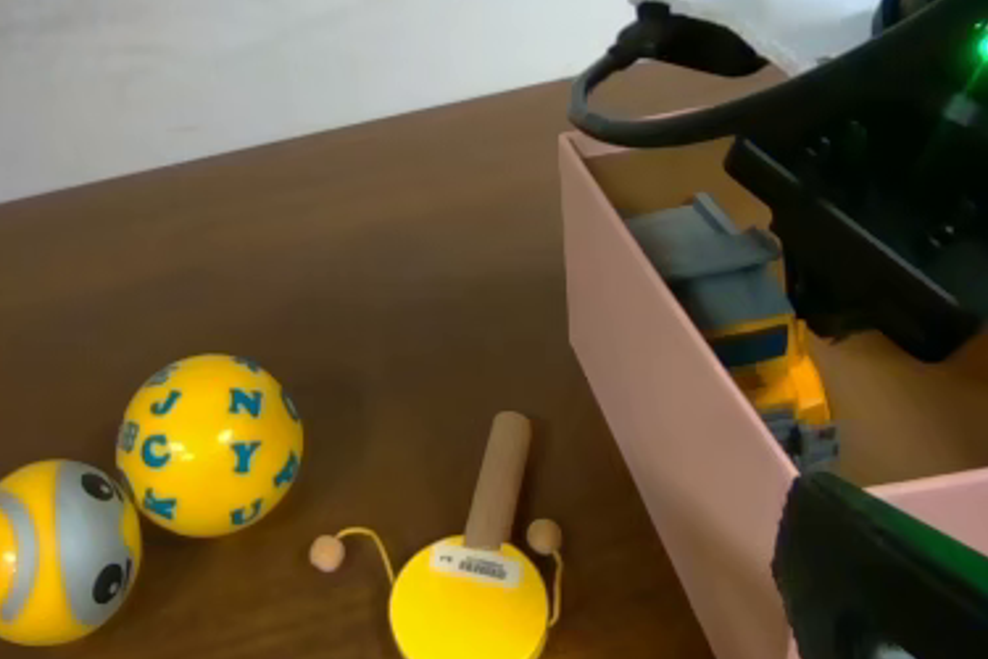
Q1. After spinning the image a half circle, would the ball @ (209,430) lie left or right of centre?
A1. right

Q2. If a divider is placed between the wooden handle and the ball, on which side of it in the image does the ball end up, left or right?
A2. left

